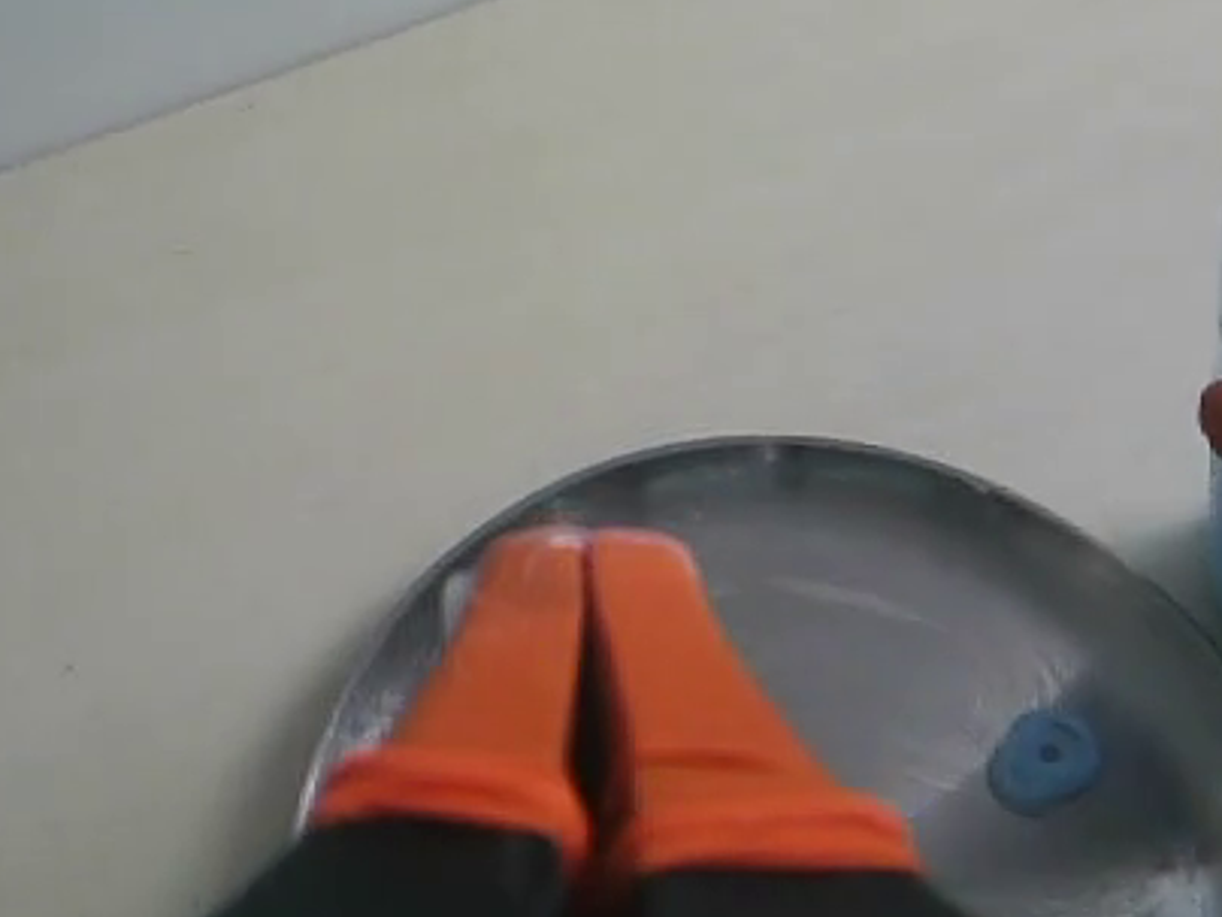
The distance from the plate seen at x=890, y=582 to the soap seen at x=1042, y=752 is 6.2 centimeters.
The true width of the soap is 3.0 centimeters.
The estimated depth of the soap from the camera is 39.8 centimeters.
The camera's distance to the plate comes out to 43.6 centimeters.
